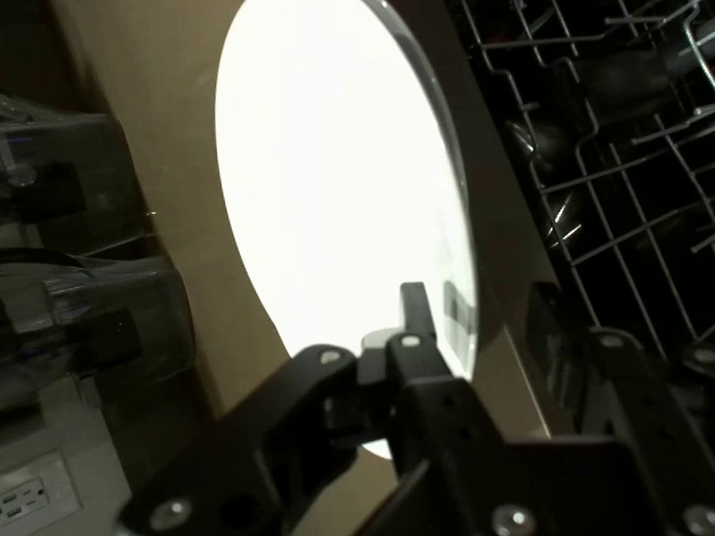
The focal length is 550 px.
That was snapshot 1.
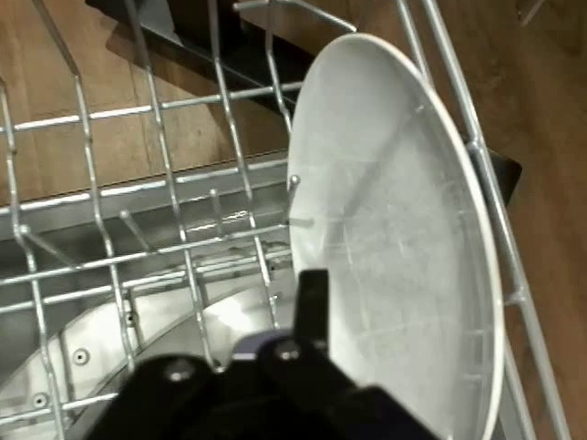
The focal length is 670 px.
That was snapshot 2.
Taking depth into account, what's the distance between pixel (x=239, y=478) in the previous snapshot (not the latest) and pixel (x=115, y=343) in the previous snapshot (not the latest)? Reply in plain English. Roughly 567 millimeters in a straight line.
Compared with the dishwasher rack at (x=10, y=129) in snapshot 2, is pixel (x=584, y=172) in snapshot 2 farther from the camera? Yes
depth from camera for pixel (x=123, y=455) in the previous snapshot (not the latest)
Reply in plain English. Somewhere near 716 millimeters.
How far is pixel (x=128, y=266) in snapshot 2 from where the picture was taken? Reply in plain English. 407 millimeters from the camera.
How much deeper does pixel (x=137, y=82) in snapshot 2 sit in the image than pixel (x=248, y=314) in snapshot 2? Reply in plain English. 648 millimeters.
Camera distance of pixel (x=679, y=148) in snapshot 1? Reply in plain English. The depth is 440 millimeters.
